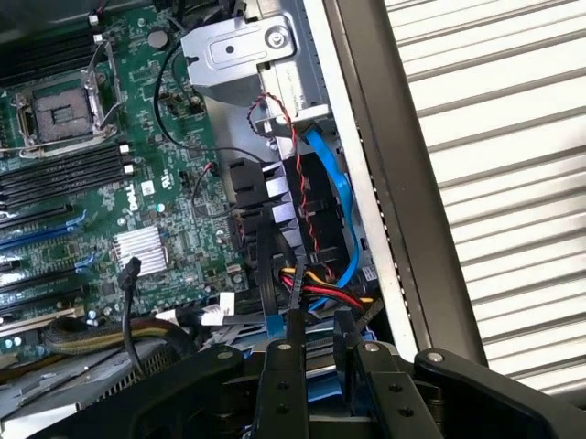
Operator: What's the camera depth reading for the disk at (315,365)?
Robot: 21.3 cm
Operator: How far from the camera would you say the point at (573,198) is?
Robot: 37.6 cm
Operator: Can you tell how far the point at (306,210) is from the camera?
Robot: 25.9 cm
Operator: Please tell me the depth of the case wall at (385,184) as seen from the camera.
Robot: 20.0 cm
Operator: Estimate the distance between the camera and the point at (258,124).
Robot: 21.6 cm
Operator: Please tell me the depth of the point at (64,337) as seen from the camera.
Robot: 27.0 cm
Operator: Can you tell me which is farther away, the point at (518,397) or the point at (135,186)?
Robot: the point at (135,186)
Operator: Looking at this photo, what's the depth of the point at (166,141)?
Robot: 36.3 cm
